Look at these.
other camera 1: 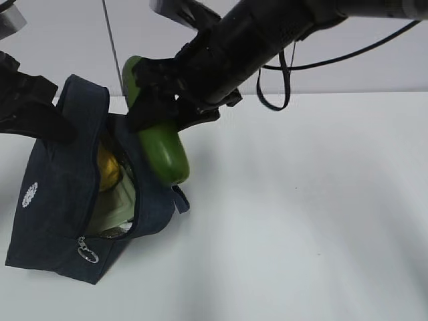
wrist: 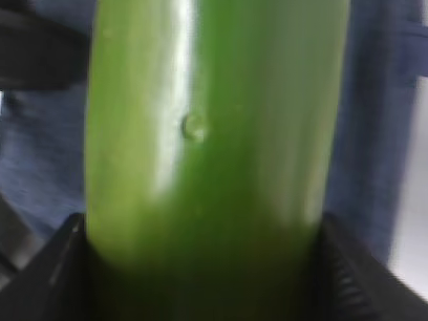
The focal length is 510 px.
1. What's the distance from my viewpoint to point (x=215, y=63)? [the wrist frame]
Point (x=215, y=63) sits about 3.2 inches away.
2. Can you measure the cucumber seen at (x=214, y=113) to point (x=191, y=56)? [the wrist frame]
0.4 inches
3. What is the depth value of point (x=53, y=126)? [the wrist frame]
The camera is 7.2 inches from point (x=53, y=126).
